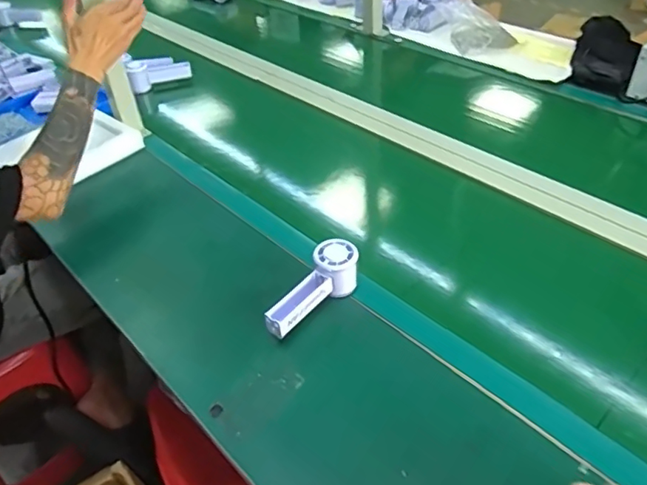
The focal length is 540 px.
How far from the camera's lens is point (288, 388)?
0.632 metres

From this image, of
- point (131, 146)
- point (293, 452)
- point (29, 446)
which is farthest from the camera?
point (29, 446)

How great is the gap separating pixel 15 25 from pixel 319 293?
168.0 cm

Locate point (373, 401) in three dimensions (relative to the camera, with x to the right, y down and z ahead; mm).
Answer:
(60, 192, 655)

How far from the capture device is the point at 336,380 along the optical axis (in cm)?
66.0

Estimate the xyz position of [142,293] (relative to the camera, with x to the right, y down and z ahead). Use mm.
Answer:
(-263, 74, 793)

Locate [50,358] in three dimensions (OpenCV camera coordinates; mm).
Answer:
(-561, 240, 1125)

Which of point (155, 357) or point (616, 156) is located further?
point (616, 156)

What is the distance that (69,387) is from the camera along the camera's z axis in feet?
3.601

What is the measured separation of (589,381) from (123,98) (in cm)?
99.7

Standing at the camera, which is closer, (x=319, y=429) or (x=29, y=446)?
(x=319, y=429)

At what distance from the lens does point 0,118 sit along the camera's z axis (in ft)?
4.010

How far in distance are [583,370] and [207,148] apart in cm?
79.3

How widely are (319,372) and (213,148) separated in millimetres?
606

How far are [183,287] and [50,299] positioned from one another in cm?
39.8

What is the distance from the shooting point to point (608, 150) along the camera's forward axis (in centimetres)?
121.9

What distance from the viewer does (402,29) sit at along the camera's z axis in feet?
5.030

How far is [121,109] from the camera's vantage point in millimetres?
1139

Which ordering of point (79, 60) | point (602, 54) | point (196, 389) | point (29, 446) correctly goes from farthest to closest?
1. point (29, 446)
2. point (602, 54)
3. point (79, 60)
4. point (196, 389)

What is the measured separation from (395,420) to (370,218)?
133.0 centimetres

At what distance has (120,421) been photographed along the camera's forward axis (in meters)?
1.221

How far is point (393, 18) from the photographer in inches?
62.14

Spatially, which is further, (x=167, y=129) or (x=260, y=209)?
(x=167, y=129)
